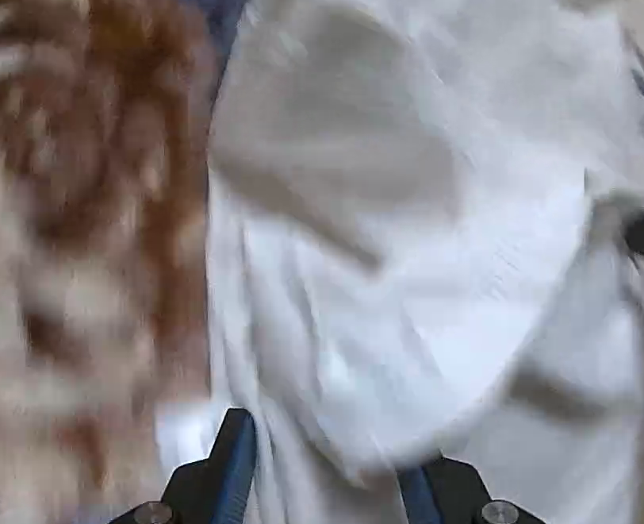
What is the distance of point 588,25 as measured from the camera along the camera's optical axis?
20.4cm

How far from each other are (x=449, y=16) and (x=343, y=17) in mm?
61

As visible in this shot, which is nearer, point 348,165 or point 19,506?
point 19,506

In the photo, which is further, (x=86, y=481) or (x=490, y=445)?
(x=490, y=445)

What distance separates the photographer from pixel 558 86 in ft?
0.626

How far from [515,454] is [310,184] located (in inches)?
5.47

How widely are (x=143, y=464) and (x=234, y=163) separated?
85mm

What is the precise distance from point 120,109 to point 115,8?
0.114ft

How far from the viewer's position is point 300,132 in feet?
0.440

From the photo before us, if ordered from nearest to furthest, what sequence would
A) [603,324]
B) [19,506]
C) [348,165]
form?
[19,506] → [348,165] → [603,324]

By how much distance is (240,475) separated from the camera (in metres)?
0.103

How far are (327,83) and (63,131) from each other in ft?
0.245

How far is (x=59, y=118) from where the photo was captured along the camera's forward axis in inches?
4.62

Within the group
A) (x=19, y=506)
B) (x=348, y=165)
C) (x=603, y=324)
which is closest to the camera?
(x=19, y=506)

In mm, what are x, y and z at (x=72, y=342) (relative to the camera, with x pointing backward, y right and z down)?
(-105, -60, 19)

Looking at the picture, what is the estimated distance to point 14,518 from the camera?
93 millimetres

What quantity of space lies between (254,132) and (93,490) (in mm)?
106

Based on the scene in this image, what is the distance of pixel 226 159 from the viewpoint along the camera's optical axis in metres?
0.134

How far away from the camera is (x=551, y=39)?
18.9 centimetres

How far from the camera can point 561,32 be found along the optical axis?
192mm

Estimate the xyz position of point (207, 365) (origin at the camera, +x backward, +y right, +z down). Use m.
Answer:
(-0.122, -0.030, 0.027)

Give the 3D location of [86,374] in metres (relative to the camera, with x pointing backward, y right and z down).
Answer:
(-0.106, -0.057, 0.027)
